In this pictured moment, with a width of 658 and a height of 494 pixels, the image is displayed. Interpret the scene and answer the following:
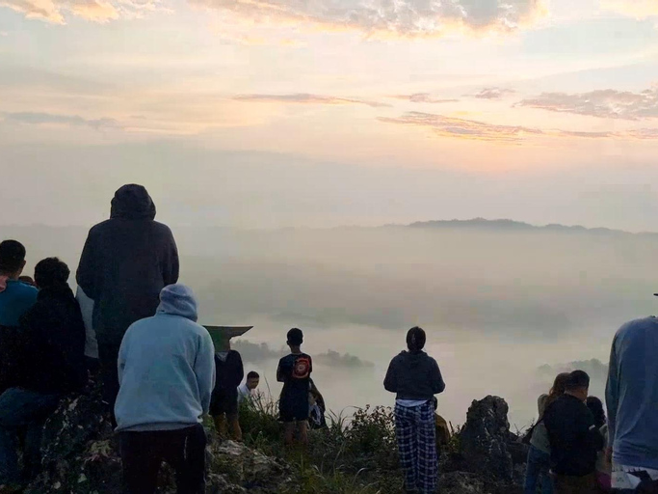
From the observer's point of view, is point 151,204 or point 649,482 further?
point 151,204

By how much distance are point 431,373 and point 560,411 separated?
2.10m

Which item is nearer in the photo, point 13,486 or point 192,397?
point 192,397

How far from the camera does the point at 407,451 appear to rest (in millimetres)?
8494

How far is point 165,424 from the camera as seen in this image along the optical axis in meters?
4.34

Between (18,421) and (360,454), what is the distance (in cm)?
502

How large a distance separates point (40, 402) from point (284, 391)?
420 centimetres

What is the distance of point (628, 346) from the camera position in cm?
402

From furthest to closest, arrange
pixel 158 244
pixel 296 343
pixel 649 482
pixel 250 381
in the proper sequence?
pixel 250 381, pixel 296 343, pixel 158 244, pixel 649 482

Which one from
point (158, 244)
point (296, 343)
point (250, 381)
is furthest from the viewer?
point (250, 381)

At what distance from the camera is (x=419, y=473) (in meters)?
8.52

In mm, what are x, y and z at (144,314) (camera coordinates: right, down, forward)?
(-1170, 426, 5060)

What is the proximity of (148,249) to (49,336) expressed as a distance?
1.00m

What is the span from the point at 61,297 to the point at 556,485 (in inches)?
166

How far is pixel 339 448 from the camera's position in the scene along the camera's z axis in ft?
31.8

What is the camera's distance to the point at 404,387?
830cm

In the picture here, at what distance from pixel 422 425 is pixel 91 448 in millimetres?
3961

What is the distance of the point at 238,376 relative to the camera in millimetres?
8252

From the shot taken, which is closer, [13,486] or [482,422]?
[13,486]

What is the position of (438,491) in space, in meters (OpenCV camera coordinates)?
(1.25, 2.79, 9.03)

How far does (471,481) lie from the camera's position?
9370 millimetres

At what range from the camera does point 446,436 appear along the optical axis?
32.9 feet

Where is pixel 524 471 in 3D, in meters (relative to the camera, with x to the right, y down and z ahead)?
(2.46, 2.82, 9.92)
